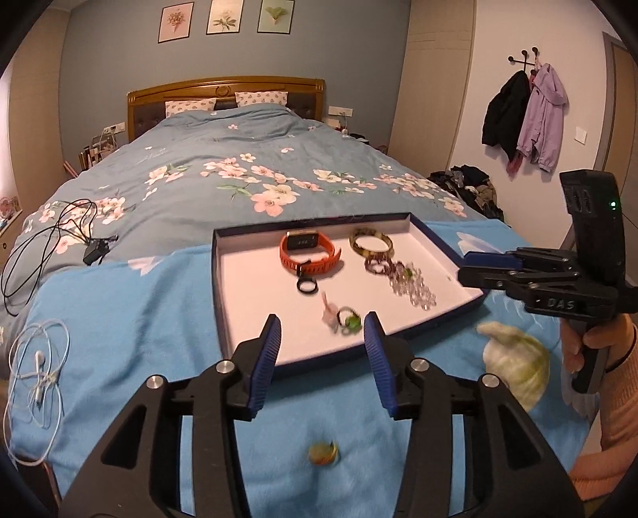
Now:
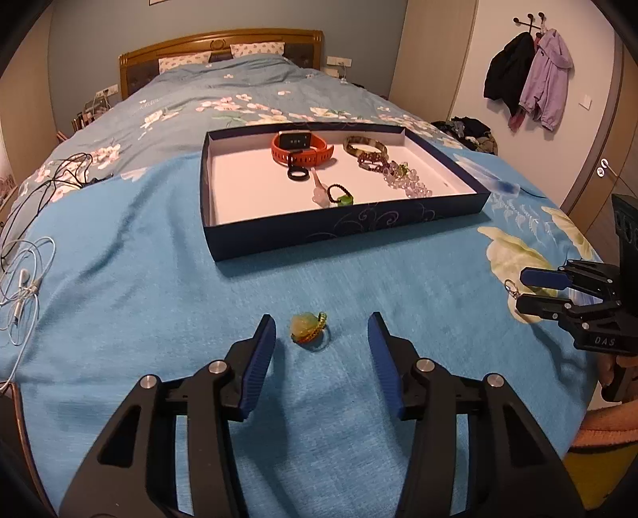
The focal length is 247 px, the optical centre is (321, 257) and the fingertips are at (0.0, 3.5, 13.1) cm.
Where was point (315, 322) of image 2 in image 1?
[328, 451]
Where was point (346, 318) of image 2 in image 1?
[353, 441]
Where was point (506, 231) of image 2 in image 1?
[504, 322]
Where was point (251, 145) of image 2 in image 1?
[259, 243]
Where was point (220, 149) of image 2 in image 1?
[228, 247]
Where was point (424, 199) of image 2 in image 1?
[430, 318]
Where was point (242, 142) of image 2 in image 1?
[250, 240]
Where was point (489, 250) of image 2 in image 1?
[485, 350]
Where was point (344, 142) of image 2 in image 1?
[350, 237]
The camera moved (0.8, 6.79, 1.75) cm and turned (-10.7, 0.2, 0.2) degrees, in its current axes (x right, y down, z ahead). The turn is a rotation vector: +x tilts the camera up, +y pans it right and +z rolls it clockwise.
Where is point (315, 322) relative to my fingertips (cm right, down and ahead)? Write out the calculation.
In image 1: (328, 451)
Lens distortion: too large to triangulate
Depth ≈ 13.3 cm
Right of the camera = (x - centre x) * depth / focal length = (315 - 321) * 13.3 / 247 = -0.3 cm
Down from the camera = (y - centre y) * depth / focal length = (322 - 257) * 13.3 / 247 = 3.5 cm
Offset = (right, down, depth) - fingertips = (-0.3, 3.5, 13.3) - (0.0, 3.5, 13.1) = (-0.3, 0.0, 0.2) cm
Would closing now pinch that exact spot? yes
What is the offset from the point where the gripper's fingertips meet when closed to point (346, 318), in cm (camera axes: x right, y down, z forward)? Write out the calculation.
In image 1: (353, 441)
Lens distortion: too large to triangulate
Depth ≈ 14.6 cm
Right of the camera = (x - centre x) * depth / focal length = (346 - 321) * 14.6 / 247 = 1.5 cm
Down from the camera = (y - centre y) * depth / focal length = (318 - 257) * 14.6 / 247 = 3.6 cm
Offset = (right, down, depth) - fingertips = (1.5, 3.6, 14.6) - (0.0, 3.5, 13.1) = (1.5, 0.1, 1.5) cm
Would closing now pinch that exact spot? maybe
